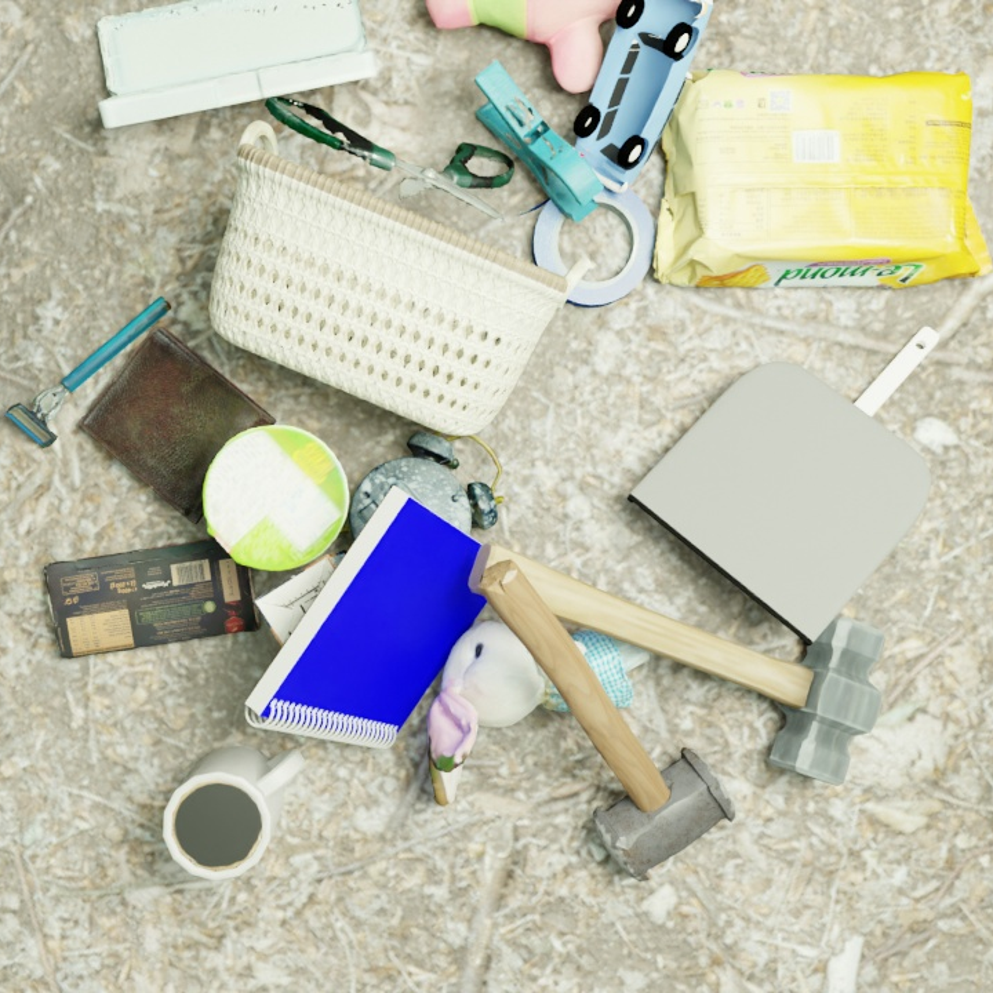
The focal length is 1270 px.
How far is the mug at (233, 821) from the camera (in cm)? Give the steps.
Endpoints: (172, 859), (303, 758)
True size ≈ 12.0 cm
Size in the image = √((303 - 172)² + (859 - 758)²) = 165 px
Depth = focal length · true size / size in the image = 1270 · 12.0 / 165 = 92.4 cm
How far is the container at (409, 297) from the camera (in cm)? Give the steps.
Endpoints: (227, 220), (522, 374)
True size ≈ 23.0 cm
Size in the image = √((522 - 227)² + (374 - 220)²) = 333 px
Depth = focal length · true size / size in the image = 1270 · 23.0 / 333 = 87.7 cm
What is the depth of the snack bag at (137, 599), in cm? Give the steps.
Endpoints: (50, 611), (250, 581)
True size ≈ 15.2 cm
Size in the image = √((250 - 50)² + (611 - 581)²) = 202 px
Depth = focal length · true size / size in the image = 1270 · 15.2 / 202 = 95.6 cm
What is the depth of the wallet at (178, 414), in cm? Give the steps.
Endpoints: (80, 421), (202, 518)
True size ≈ 11.6 cm
Size in the image = √((202 - 80)² + (518 - 421)²) = 156 px
Depth = focal length · true size / size in the image = 1270 · 11.6 / 156 = 94.4 cm
